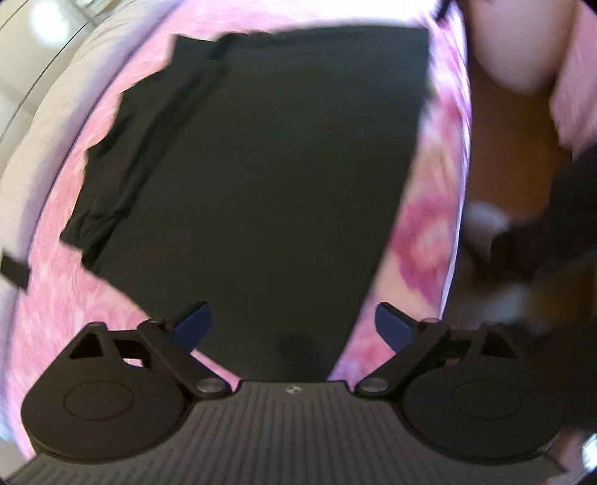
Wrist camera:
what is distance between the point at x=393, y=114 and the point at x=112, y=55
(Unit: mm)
910 mm
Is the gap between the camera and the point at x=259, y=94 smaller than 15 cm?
nope
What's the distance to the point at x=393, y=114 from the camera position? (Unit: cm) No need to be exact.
25 cm
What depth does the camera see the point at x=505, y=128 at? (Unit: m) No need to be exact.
0.67 m
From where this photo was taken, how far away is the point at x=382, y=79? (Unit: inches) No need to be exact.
10 in
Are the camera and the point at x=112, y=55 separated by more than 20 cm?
yep
